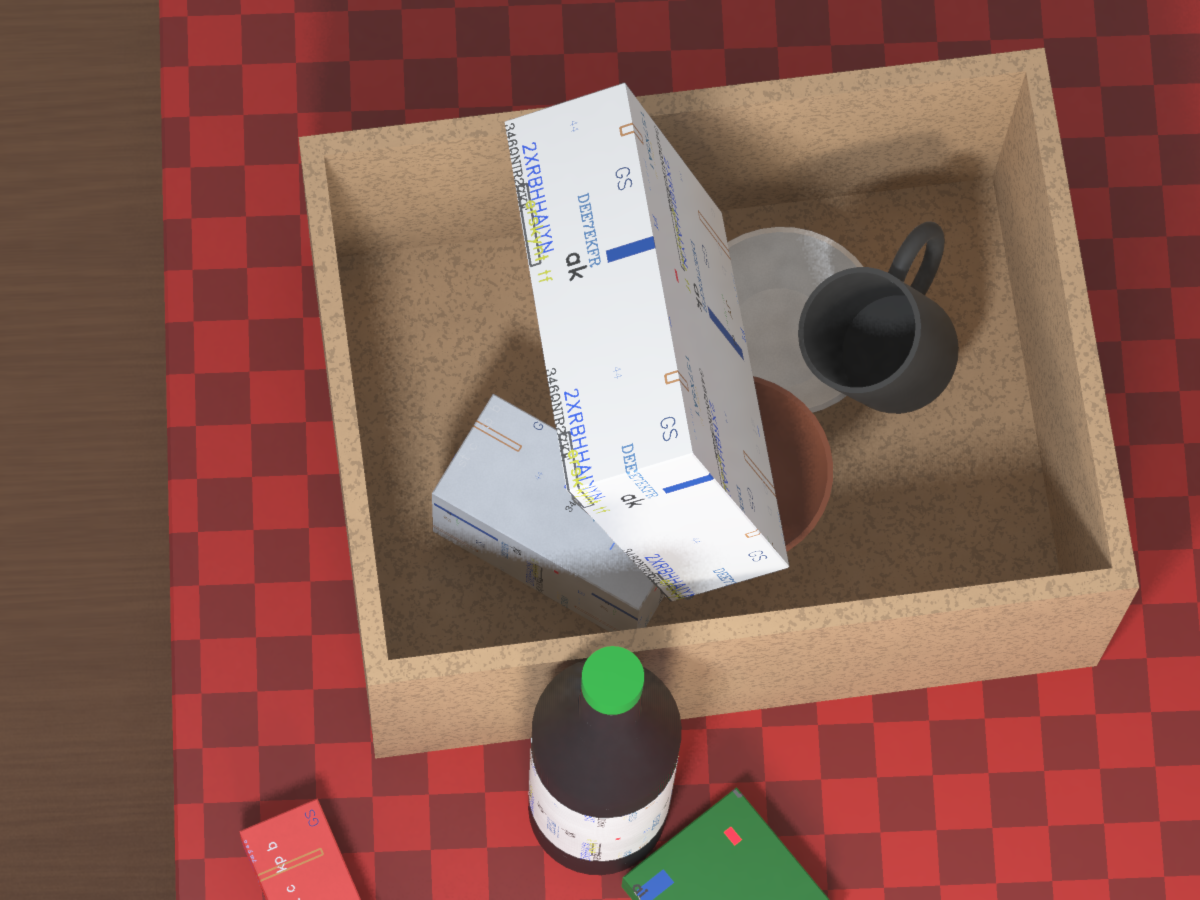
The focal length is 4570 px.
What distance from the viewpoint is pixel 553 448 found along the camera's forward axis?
2461 millimetres

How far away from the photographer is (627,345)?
89.24 inches

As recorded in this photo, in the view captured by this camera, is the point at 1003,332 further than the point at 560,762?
Yes

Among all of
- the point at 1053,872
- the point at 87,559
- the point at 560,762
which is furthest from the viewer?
the point at 87,559

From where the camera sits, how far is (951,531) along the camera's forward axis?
2.535 metres

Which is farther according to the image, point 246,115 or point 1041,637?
point 246,115

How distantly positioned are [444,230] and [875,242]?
24.4cm

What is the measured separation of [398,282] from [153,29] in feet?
3.040

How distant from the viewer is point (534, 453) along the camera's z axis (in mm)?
2460

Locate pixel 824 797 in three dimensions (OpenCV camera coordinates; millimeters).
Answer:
(122, 190, 2494)

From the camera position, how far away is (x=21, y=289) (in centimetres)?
337.9

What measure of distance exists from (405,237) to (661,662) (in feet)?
1.070

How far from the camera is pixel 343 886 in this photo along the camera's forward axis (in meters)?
2.431

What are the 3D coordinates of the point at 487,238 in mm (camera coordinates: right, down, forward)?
(-63, -119, 2576)

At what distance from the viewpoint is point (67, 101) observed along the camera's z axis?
11.227 feet

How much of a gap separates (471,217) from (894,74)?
26.1 cm

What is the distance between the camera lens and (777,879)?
2452mm
